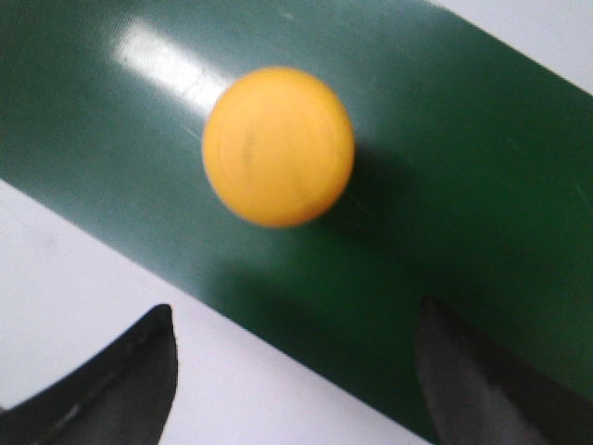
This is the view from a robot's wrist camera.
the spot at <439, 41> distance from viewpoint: 18.0 cm
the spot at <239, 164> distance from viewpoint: 11.2 cm
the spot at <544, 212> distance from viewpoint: 18.4 cm
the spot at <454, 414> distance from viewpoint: 9.3 cm
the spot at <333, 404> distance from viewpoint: 26.6 cm
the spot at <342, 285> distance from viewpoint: 19.1 cm
